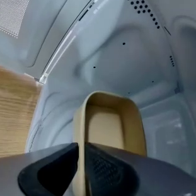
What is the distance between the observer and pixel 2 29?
78 mm

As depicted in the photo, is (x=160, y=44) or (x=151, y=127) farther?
(x=151, y=127)

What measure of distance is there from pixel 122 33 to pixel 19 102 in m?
0.197

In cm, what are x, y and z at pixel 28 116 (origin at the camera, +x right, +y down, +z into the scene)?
(-12.5, 3.4, 14.2)

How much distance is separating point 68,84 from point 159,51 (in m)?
0.165

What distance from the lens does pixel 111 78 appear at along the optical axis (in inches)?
7.50

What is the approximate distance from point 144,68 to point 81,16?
14.0cm

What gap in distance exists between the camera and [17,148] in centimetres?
11.3

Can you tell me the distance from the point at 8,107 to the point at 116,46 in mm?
203

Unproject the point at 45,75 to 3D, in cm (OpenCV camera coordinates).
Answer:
(-9.5, -4.1, 15.4)

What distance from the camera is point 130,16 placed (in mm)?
84

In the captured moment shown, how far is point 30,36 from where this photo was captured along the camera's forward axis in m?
0.099

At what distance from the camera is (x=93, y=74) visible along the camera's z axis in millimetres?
172

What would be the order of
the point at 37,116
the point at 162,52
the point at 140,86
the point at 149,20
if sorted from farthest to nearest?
the point at 140,86 > the point at 162,52 > the point at 37,116 > the point at 149,20

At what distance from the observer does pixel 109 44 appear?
12.1 centimetres

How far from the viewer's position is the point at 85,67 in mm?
151

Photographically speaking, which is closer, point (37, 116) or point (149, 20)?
point (149, 20)
